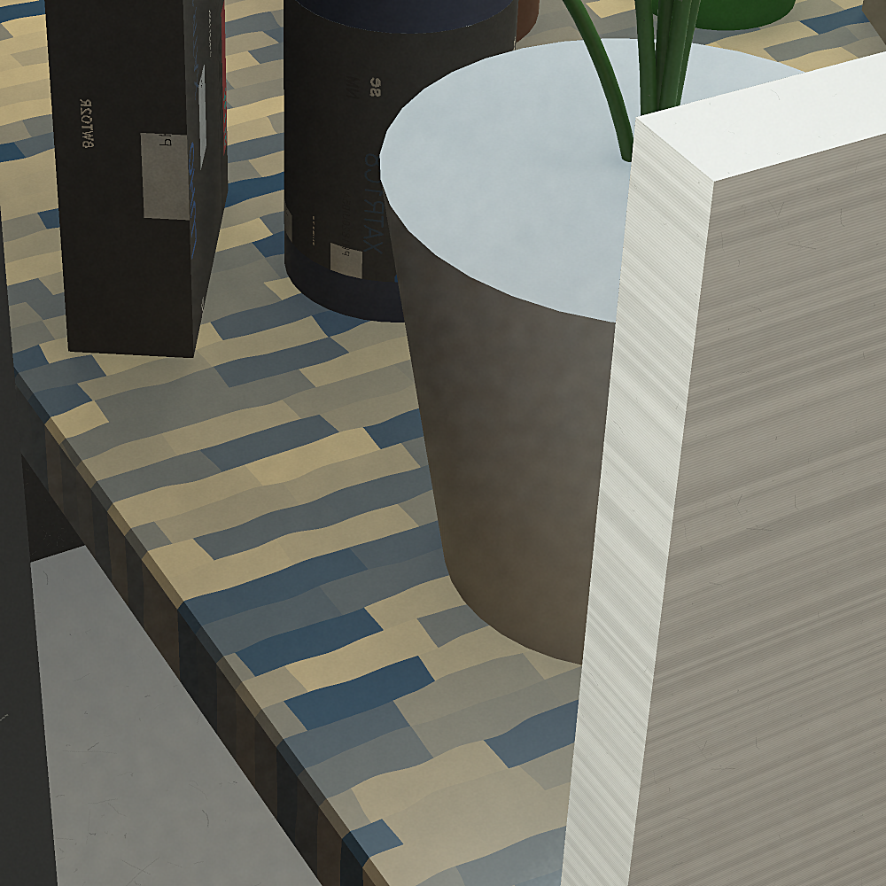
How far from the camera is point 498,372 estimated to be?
572mm

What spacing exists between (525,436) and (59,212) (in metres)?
0.19

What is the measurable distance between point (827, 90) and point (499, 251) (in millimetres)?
205

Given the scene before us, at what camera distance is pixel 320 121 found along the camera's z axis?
2.368 ft

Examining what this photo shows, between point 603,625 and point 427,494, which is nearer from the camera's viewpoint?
point 603,625

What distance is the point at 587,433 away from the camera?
1.877 ft

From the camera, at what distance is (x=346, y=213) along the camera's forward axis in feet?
2.41

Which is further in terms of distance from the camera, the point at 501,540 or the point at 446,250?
the point at 501,540

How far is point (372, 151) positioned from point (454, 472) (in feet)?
0.46

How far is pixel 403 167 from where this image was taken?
594mm

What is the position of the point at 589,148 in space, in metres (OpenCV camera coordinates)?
(0.036, -0.073, 0.604)

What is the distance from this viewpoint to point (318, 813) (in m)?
0.59

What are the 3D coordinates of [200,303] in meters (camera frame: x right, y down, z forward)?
(-0.074, -0.043, 0.747)

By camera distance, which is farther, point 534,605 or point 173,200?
point 173,200

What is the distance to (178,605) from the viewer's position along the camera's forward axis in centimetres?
64.9

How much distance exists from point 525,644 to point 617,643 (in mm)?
230

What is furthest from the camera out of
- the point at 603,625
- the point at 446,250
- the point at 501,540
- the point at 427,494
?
the point at 427,494

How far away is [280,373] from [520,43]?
226 millimetres

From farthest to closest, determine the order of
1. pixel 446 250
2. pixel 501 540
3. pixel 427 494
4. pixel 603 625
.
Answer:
pixel 427 494, pixel 501 540, pixel 446 250, pixel 603 625

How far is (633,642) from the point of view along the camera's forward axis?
40.4 centimetres

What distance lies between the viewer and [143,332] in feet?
2.40

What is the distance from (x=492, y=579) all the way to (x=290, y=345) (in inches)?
5.64

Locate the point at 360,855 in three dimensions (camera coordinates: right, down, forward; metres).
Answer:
(-0.020, 0.098, 0.580)
